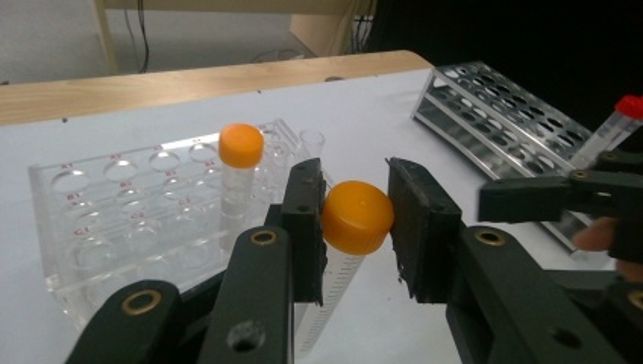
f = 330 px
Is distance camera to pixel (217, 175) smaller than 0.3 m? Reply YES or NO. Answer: YES
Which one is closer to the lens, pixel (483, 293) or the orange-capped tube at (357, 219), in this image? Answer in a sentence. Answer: That's pixel (483, 293).
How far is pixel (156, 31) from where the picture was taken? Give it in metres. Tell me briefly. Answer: Roughly 1.897 m from the viewpoint.
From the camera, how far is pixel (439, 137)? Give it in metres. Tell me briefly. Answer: Somewhere near 0.426 m.
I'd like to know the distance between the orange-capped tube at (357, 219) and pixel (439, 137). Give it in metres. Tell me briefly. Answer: ~0.367 m
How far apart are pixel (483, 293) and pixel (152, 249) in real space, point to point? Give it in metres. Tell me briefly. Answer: Just about 0.151 m.
